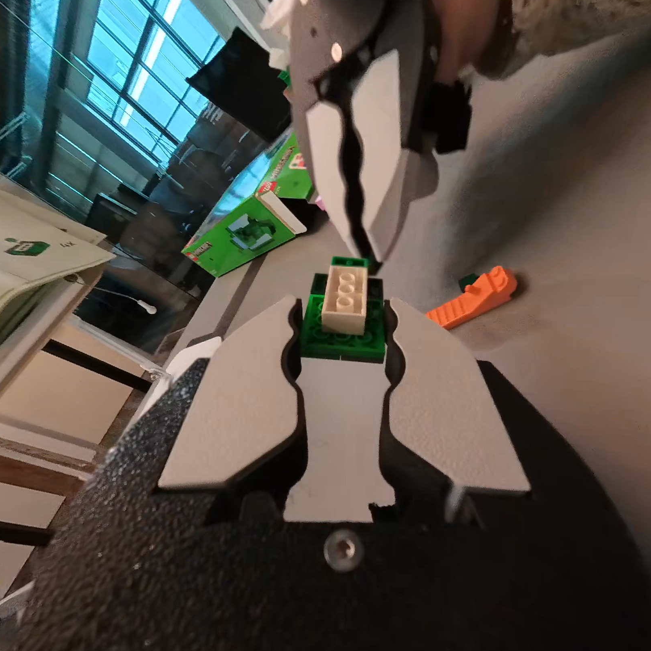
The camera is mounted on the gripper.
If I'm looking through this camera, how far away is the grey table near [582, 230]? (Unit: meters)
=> 0.15
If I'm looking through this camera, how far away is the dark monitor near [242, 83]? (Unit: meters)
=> 1.29
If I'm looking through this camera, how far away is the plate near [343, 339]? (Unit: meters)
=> 0.12
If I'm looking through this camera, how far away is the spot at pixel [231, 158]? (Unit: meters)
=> 3.52
